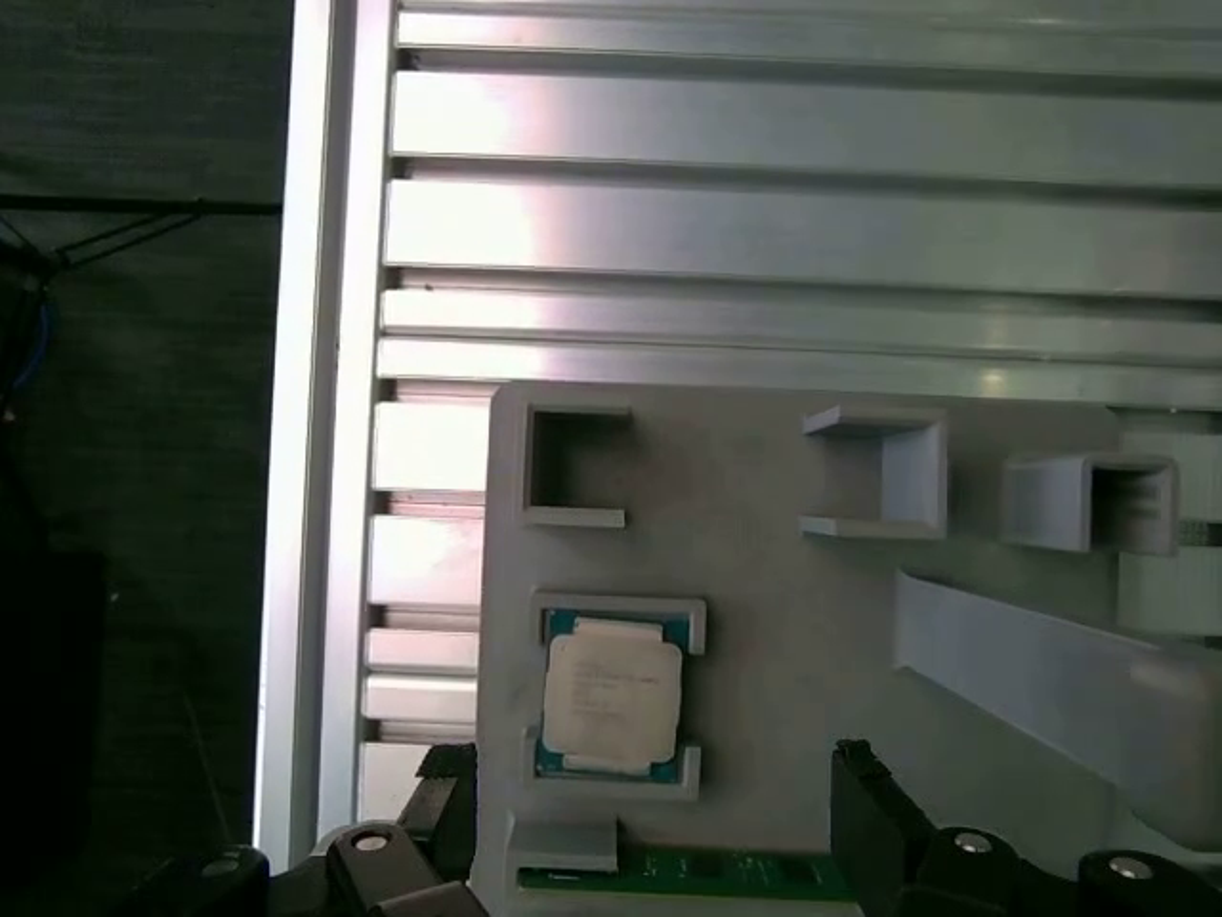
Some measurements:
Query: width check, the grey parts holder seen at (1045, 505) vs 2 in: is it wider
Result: No.
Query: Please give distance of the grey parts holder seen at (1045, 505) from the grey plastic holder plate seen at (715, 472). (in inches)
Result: Straight line: 4.1 in.
